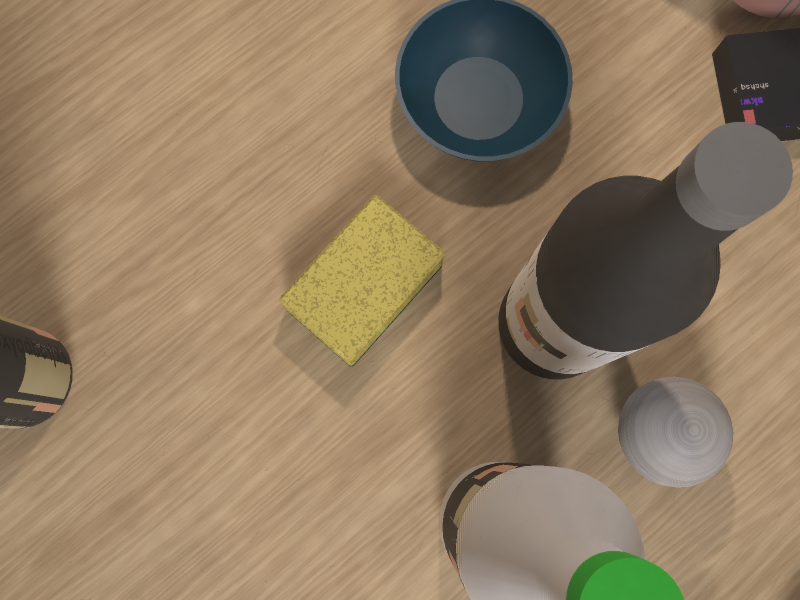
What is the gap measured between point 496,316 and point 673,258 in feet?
0.819

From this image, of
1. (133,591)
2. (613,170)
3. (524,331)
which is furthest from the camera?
(613,170)

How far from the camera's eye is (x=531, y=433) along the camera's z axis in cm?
53.0

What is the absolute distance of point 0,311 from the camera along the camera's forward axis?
544mm

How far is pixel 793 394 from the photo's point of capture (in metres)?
0.536

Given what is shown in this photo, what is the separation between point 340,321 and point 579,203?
0.199m

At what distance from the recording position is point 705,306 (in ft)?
1.162

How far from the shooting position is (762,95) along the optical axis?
545mm

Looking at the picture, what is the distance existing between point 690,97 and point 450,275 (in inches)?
8.42

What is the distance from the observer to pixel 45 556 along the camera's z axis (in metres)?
0.515

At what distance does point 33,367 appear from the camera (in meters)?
0.475

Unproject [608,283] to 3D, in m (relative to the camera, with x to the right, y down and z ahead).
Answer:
(0.085, -0.007, 0.331)

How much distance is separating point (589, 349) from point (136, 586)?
0.323m

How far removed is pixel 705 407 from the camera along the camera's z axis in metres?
0.472

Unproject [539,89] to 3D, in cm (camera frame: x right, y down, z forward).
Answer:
(9.6, -14.5, 56.1)

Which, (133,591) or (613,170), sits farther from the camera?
(613,170)
